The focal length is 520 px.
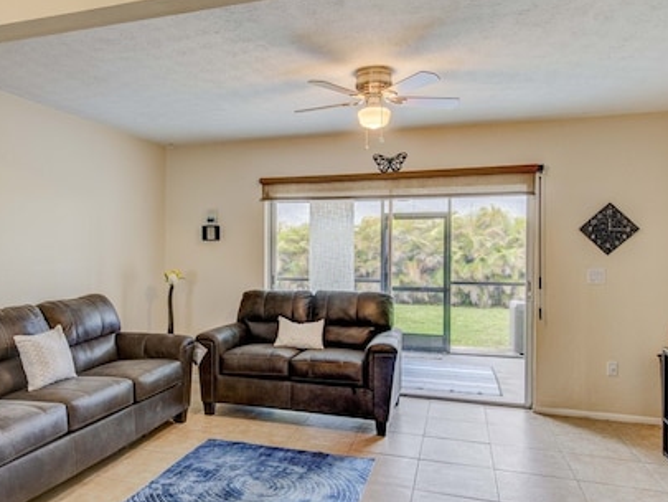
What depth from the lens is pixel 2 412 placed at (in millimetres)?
2593

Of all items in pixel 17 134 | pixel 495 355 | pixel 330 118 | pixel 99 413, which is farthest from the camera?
pixel 495 355

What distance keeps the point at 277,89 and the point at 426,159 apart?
182cm

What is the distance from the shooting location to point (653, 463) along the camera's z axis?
12.1 ft

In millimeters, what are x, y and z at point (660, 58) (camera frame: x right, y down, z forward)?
(1887, -1120, 3308)

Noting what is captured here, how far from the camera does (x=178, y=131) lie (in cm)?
492

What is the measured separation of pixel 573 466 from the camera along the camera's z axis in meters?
3.58

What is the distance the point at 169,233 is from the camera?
5686mm

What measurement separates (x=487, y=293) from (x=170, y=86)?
15.5 feet

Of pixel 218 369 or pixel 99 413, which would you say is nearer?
pixel 99 413

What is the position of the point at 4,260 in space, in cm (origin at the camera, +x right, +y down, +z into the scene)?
(-241, 7, 358)

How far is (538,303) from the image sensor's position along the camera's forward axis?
4797 mm

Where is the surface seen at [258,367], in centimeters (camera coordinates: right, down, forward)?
(-63, 95, 420)

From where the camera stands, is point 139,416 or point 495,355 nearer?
point 139,416

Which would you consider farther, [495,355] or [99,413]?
[495,355]

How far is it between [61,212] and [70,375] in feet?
4.90

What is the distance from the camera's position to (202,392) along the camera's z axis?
431cm

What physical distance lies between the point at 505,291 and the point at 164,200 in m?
4.29

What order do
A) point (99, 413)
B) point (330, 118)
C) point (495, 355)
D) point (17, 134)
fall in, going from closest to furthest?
1. point (99, 413)
2. point (17, 134)
3. point (330, 118)
4. point (495, 355)

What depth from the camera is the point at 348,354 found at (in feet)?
14.0

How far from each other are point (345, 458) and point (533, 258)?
2499 mm

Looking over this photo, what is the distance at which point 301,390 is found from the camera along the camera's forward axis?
4121mm

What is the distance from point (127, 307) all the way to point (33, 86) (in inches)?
92.5
